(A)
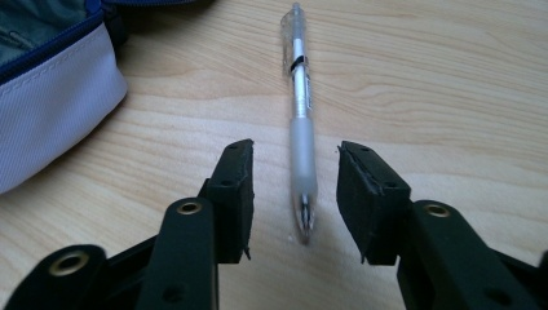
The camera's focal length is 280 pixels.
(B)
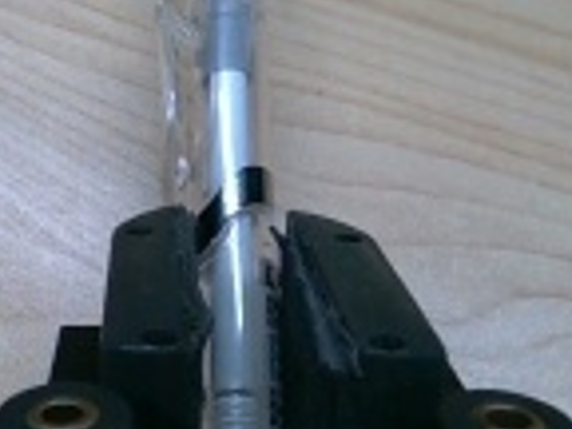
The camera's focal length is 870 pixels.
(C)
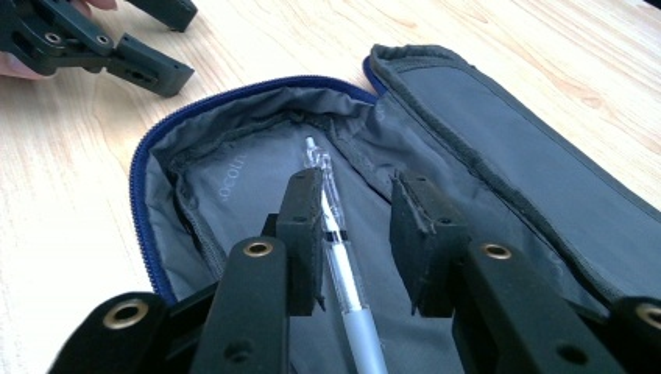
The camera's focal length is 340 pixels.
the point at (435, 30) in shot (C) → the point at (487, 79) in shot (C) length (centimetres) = 7.1
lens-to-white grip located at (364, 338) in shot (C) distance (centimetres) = 12.3
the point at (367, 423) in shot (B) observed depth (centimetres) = 7.5
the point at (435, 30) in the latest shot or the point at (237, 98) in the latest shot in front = point at (237, 98) in the latest shot
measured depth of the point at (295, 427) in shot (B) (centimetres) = 8.7
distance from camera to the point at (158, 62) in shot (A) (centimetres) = 17.2
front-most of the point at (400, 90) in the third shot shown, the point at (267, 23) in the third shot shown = point at (400, 90) in the third shot shown
